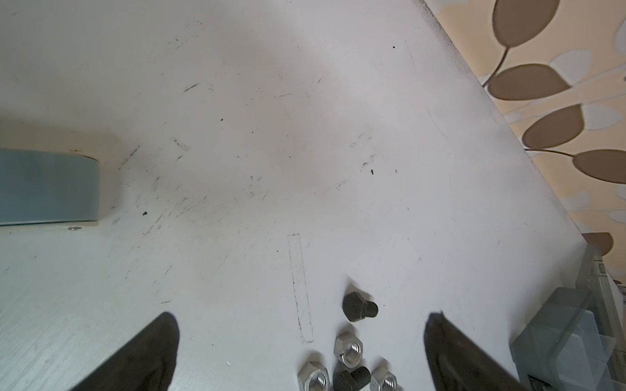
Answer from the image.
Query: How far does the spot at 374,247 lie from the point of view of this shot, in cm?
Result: 27.1 centimeters.
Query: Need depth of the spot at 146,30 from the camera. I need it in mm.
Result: 180 millimeters.
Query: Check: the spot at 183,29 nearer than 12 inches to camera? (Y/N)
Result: Y.
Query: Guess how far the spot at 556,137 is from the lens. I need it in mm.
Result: 459 millimeters.
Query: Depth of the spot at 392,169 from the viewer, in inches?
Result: 11.7 inches.
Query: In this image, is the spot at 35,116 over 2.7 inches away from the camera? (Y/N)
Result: Y.
